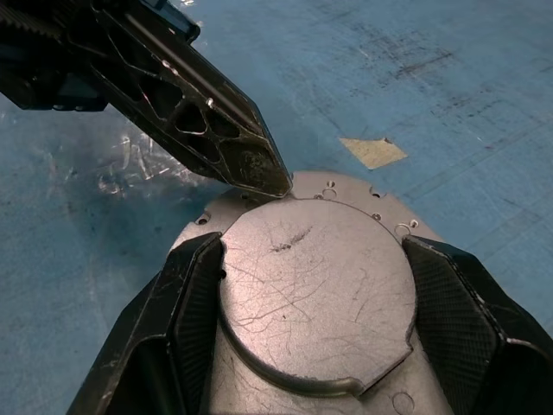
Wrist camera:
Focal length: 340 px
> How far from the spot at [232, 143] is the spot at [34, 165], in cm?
About 13.8 centimeters
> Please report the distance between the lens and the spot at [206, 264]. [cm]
About 8.5 centimeters
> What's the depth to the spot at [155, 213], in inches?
About 6.3 inches
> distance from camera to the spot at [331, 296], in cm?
About 8.7 centimeters
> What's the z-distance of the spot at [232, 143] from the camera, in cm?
About 9.9 centimeters
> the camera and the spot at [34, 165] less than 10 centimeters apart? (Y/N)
N
